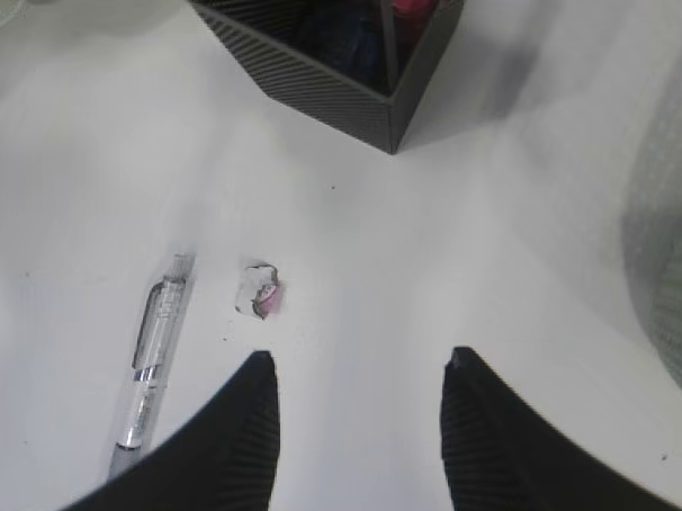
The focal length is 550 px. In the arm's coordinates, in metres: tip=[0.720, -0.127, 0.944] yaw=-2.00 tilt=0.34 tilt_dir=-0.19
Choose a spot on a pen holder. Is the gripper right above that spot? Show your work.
Pen holder: pixel (371, 117)
Where the gripper would land: (376, 271)
Gap right in the picture ≈ 0.000 m
Gap up in the picture ≈ 0.065 m
Picture right, in the arm's axes = (cos(yaw), sin(yaw)) = (cos(-2.00), sin(-2.00)) = (-0.416, -0.909)
Picture up, in the arm's axes = (-sin(yaw), cos(yaw)) = (0.909, -0.416)
Move = gap right × picture right + gap up × picture up = 0.000 × (-0.416, -0.909) + 0.065 × (0.909, -0.416) = (0.059, -0.027) m
Goal = tip + move = (0.720, -0.127) + (0.059, -0.027) = (0.779, -0.154) m
Distance to move = √(0.059² + (-0.027)²) = 0.065 m
Lined up (within 0.02 m)? 0.065 ≥ 0.02, so no
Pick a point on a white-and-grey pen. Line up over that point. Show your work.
White-and-grey pen: pixel (165, 298)
Where the gripper would land: (376, 271)
Gap right in the picture ≈ -0.101 m
Gap up in the picture ≈ -0.013 m
Picture right, in the arm's axes = (cos(yaw), sin(yaw)) = (cos(-2.00), sin(-2.00)) = (-0.416, -0.909)
Picture up, in the arm's axes = (-sin(yaw), cos(yaw)) = (0.909, -0.416)
Move = gap right × picture right + gap up × picture up = -0.101 × (-0.416, -0.909) + (-0.013) × (0.909, -0.416) = (0.030, 0.097) m
Goal = tip + move = (0.720, -0.127) + (0.030, 0.097) = (0.750, -0.030) m
Distance to move = √(0.030² + 0.097²) = 0.102 m
Already lined up (within 0.02 m)? 0.102 ≥ 0.02, so no
